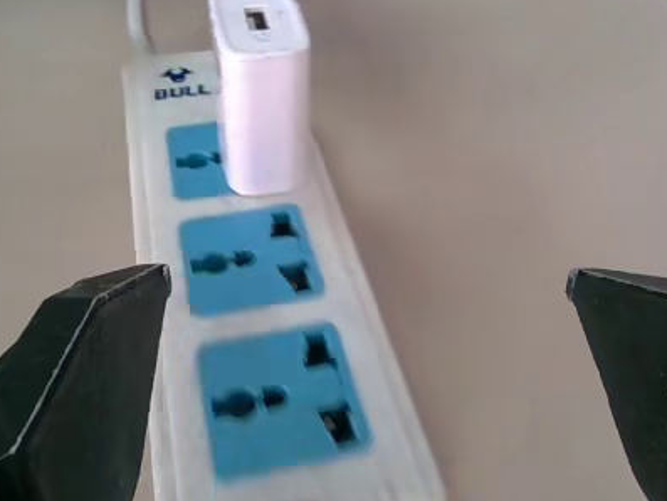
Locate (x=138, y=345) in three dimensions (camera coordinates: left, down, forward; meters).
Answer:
(0.026, 0.013, 0.089)

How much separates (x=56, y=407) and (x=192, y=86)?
0.185 m

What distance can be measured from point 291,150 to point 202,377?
70 mm

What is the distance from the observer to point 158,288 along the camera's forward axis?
3.98 inches

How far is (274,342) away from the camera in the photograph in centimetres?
16.9

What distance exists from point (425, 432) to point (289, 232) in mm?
69

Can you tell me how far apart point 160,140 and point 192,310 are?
0.223 ft

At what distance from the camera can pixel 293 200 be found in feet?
0.667

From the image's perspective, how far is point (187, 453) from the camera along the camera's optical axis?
0.149 metres

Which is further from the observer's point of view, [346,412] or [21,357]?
[346,412]

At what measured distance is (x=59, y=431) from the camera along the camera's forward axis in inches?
2.50

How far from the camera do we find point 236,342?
0.550ft

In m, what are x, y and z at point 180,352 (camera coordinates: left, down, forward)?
(0.037, 0.025, 0.164)

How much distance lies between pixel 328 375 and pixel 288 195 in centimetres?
6.3

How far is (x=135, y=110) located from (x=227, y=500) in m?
0.135

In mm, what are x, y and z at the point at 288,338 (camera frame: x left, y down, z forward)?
(11, 22, 170)

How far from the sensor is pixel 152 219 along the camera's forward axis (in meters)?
0.193

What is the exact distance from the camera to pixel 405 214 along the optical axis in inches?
9.04

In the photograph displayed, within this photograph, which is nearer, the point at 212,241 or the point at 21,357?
the point at 21,357

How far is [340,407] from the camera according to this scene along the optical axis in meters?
0.161
